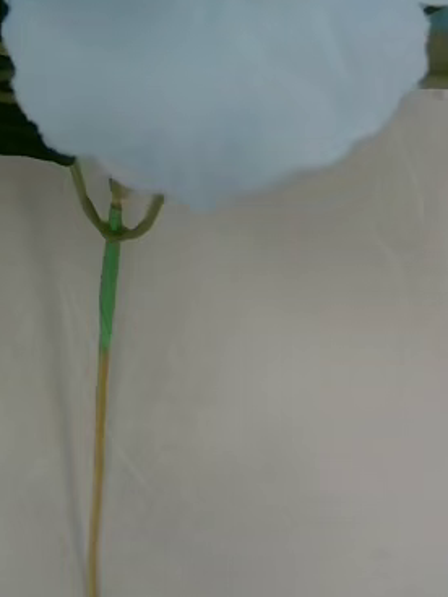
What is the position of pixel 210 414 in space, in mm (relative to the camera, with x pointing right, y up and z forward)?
(-5, -36, 204)

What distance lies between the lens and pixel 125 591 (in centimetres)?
23.6

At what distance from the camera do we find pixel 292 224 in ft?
0.582

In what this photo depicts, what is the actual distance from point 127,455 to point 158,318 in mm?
51

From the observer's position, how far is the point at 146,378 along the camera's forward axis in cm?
19.7

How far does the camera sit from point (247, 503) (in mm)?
221

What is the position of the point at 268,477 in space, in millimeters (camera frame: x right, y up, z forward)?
(14, -58, 217)

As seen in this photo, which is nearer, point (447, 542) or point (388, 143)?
point (388, 143)

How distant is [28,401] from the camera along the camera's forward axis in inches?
7.76

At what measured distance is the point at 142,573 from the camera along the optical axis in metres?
0.233

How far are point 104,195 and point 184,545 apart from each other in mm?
128

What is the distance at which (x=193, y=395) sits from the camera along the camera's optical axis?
201 mm

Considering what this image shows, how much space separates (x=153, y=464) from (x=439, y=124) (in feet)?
0.442

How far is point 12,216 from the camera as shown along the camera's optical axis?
170 mm

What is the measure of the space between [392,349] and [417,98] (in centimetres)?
7.5

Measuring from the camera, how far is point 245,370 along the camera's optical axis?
0.649 feet

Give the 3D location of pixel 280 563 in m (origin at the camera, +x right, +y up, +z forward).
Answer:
(0.019, -0.092, 0.235)

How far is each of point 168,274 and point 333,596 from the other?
14.0 cm

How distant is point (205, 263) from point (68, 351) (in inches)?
1.94
